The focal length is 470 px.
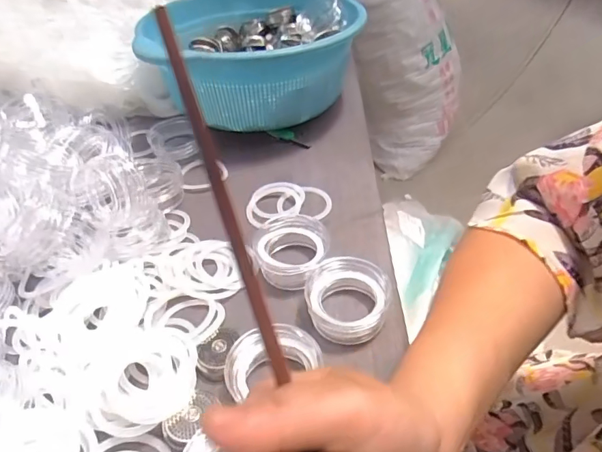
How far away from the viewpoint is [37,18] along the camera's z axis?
24.94 inches

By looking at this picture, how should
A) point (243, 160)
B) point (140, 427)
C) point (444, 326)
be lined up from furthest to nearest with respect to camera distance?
point (243, 160) → point (140, 427) → point (444, 326)

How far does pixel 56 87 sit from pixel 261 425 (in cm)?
61.1

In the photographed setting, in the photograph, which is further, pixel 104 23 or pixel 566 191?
pixel 104 23

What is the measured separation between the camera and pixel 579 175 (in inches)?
10.97

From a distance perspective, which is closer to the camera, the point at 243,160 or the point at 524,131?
the point at 243,160

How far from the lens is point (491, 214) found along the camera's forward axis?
302 mm

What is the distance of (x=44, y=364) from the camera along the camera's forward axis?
0.371 m

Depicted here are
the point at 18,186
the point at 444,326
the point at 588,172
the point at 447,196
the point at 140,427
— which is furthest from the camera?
the point at 447,196

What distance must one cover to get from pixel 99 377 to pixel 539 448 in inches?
13.90

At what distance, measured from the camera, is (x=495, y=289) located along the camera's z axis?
26.1 centimetres

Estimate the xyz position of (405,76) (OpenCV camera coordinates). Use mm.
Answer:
(323, -463, 1464)

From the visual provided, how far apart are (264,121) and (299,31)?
17.4cm

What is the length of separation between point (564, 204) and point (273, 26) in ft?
1.768

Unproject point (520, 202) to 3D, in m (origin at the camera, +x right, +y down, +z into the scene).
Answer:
(0.138, -0.015, 0.299)

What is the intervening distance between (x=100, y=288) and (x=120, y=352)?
0.263ft

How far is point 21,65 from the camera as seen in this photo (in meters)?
0.611

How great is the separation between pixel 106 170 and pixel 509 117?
2207 millimetres

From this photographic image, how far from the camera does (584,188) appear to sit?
27.2cm

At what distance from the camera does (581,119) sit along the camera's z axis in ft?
7.442

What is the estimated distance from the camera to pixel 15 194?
1.341 ft

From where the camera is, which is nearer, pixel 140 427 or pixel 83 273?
pixel 140 427

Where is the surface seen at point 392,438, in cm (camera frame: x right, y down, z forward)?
(3.1, 7.3, 16.4)
